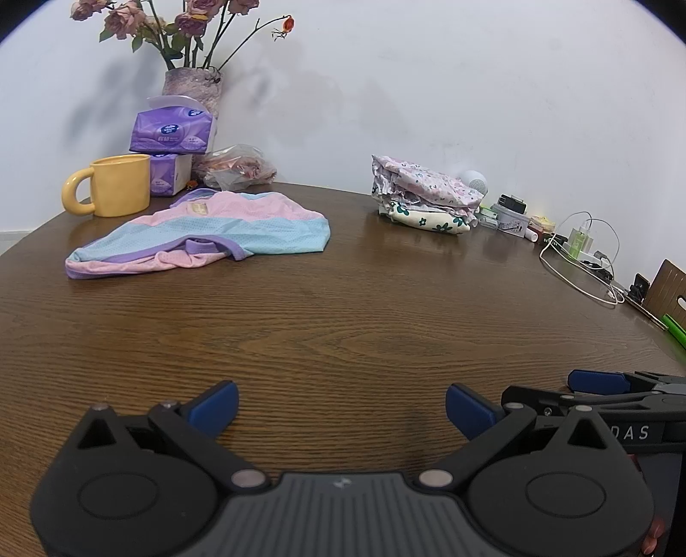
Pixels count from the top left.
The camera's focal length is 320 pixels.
- point-to-point distance the yellow mug seen at <114, 187>–the spot at <435, 506>: 0.466 m
- plastic bag in frame: Yes
- depth of the brown wooden table seen at <343, 326>: 0.235 m
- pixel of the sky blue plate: Sky blue plate not visible
